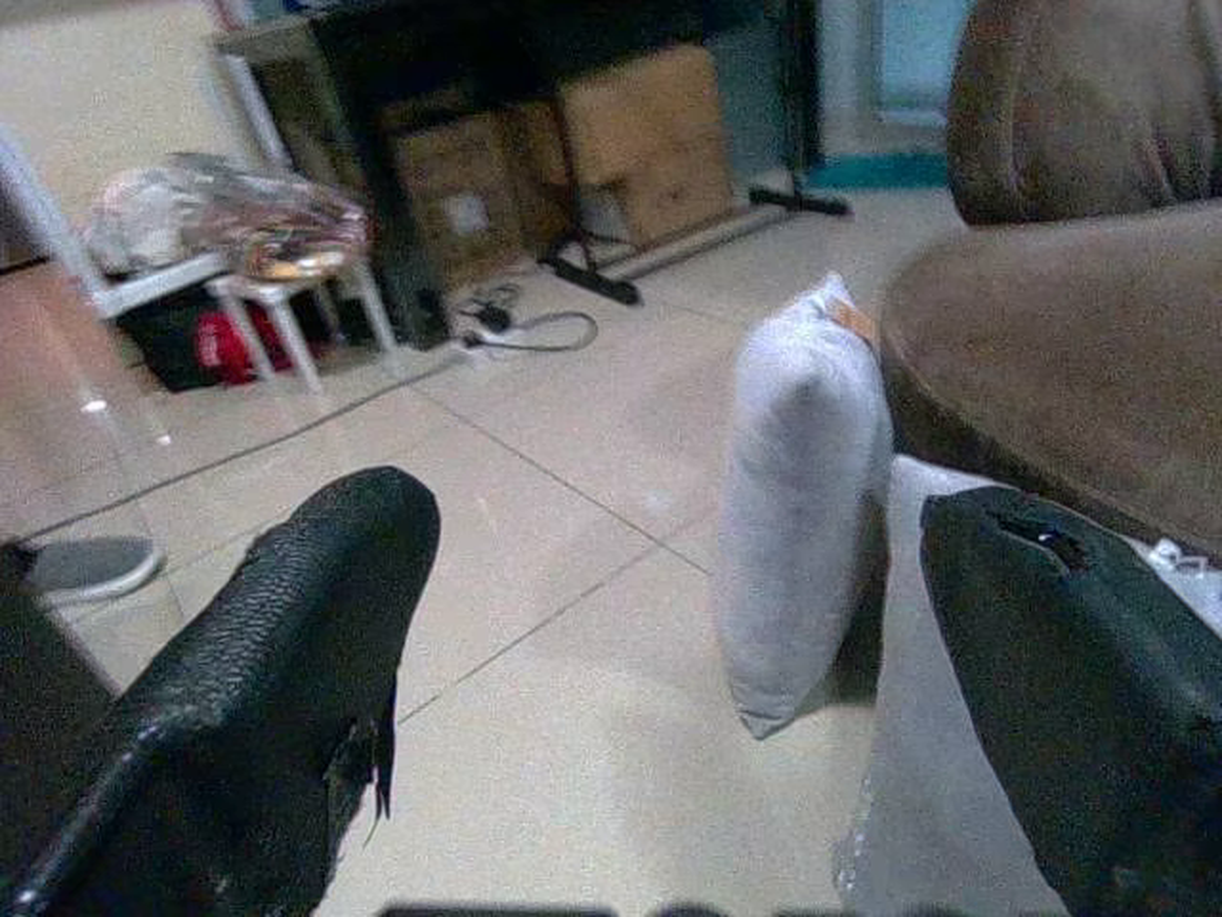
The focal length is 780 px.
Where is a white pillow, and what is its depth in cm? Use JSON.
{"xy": [795, 497], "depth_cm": 66.2}
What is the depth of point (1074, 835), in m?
0.07
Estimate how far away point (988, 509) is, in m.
0.09
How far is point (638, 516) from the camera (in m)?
1.12
